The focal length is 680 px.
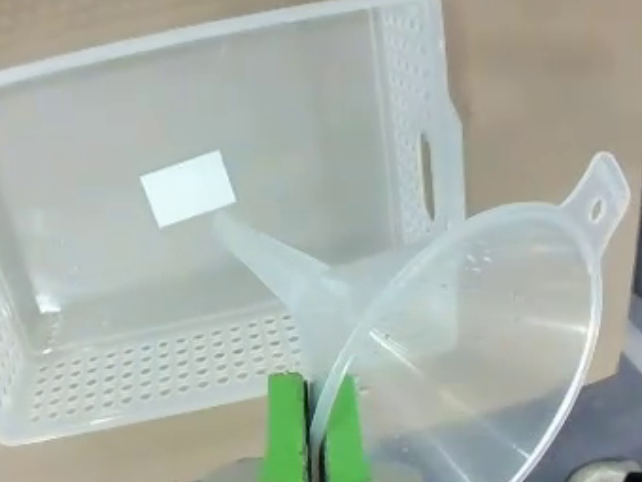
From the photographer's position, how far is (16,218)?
392mm

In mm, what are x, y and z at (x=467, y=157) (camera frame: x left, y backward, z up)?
(-96, -439, 54)

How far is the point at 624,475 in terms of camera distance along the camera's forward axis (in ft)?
6.25

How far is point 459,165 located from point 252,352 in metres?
0.17

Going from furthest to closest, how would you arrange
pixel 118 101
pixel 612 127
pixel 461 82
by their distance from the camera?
pixel 612 127 → pixel 461 82 → pixel 118 101

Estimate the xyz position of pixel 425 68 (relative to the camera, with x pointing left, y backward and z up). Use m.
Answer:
(-0.054, -0.343, 0.088)

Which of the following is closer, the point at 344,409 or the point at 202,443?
the point at 344,409

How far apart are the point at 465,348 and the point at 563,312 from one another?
2.9cm

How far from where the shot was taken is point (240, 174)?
412 mm

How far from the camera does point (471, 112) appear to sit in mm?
426

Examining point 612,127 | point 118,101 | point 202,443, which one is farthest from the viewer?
point 202,443

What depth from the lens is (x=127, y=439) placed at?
481 mm

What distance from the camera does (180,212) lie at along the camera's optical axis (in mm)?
413

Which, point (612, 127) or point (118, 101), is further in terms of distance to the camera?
point (612, 127)

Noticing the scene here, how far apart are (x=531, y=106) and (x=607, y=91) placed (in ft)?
0.21

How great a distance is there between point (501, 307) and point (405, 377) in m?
0.03

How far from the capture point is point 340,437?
0.398 ft

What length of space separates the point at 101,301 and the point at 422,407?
0.30 m

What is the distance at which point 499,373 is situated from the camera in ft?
0.58

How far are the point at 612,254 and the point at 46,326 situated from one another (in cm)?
42.0

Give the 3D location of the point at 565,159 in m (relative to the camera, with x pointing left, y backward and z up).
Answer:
(-0.171, -0.455, 0.056)

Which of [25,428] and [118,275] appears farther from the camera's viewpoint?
[118,275]

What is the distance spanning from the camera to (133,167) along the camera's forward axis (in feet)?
1.30
